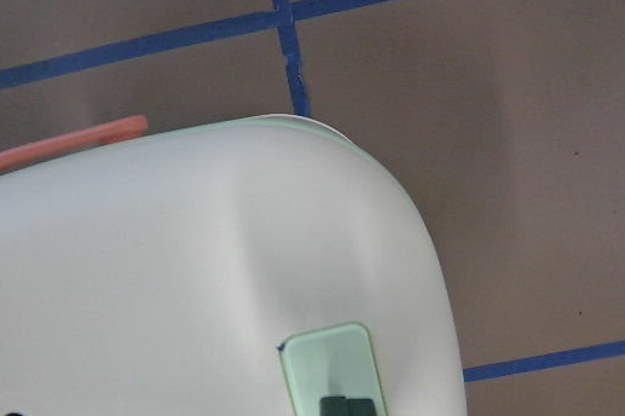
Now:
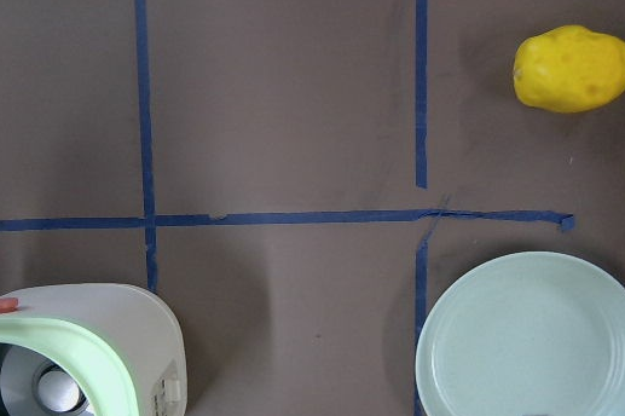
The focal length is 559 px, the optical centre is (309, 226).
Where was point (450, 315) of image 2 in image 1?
out of view
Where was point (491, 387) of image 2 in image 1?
out of view
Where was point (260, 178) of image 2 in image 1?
out of view
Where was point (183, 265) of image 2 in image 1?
[348, 78]
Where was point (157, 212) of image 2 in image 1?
out of view
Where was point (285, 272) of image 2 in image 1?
[515, 58]
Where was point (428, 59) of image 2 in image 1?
out of view
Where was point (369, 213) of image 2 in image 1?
out of view
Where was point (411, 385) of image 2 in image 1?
out of view
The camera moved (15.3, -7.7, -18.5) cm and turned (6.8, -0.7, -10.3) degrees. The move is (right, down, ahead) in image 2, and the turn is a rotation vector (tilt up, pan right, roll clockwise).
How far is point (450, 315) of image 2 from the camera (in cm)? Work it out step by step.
Match in image 1: out of view, so can't triangulate
Estimated depth: about 48.8 cm
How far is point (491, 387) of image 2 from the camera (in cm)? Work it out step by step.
Match in image 1: out of view, so can't triangulate
Estimated depth: about 49.9 cm
